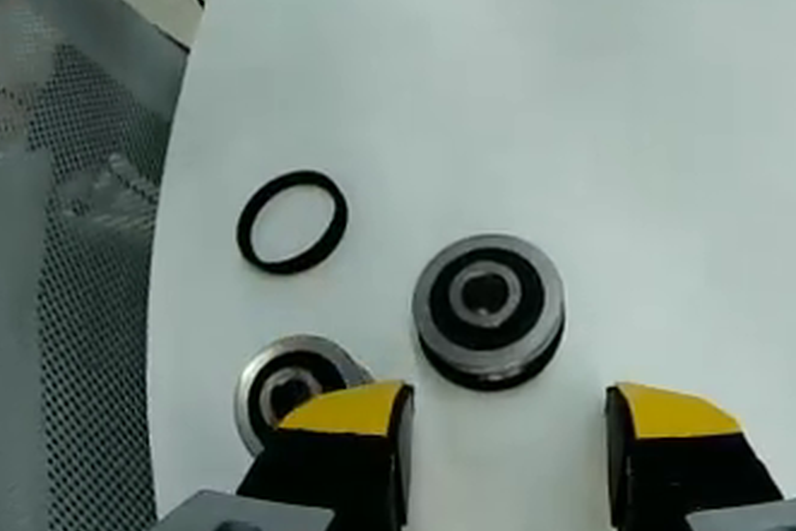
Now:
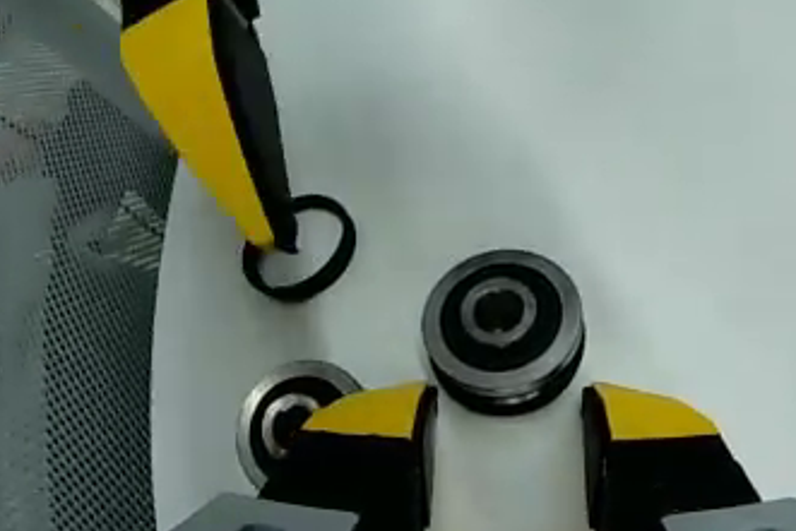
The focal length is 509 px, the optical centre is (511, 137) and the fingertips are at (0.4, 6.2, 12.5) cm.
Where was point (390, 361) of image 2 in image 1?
[382, 337]
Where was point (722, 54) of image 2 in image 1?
[710, 42]
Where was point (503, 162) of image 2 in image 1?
[490, 141]
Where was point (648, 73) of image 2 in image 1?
[635, 56]
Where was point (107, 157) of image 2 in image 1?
[92, 119]
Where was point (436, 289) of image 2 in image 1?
[426, 271]
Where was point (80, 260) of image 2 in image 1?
[75, 231]
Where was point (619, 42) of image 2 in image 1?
[608, 23]
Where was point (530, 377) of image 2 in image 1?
[514, 355]
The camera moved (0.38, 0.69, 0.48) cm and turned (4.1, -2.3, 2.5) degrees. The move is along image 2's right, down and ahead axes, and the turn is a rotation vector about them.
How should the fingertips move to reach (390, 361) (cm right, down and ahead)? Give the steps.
In image 1: (382, 337)
Lens distortion: too large to triangulate
Depth by eye ≈ 13.4 cm
Right of the camera ≈ -3.5 cm
Down from the camera ≈ 6.5 cm
From the fingertips = (right, down, depth) − fingertips = (-3.5, 6.5, 13.4) − (0.4, 6.2, 12.5) = (-3.9, 0.3, 0.9) cm
Between the fingers? maybe
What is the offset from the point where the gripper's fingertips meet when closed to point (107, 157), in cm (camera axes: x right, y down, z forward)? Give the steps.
In image 1: (92, 119)
Lens distortion: too large to triangulate
Depth by eye ≈ 20.7 cm
Right of the camera ≈ -21.4 cm
Down from the camera ≈ 1.1 cm
From the fingertips = (right, down, depth) − fingertips = (-21.4, 1.1, 20.7) − (0.4, 6.2, 12.5) = (-21.8, -5.1, 8.2) cm
Between the fingers? no
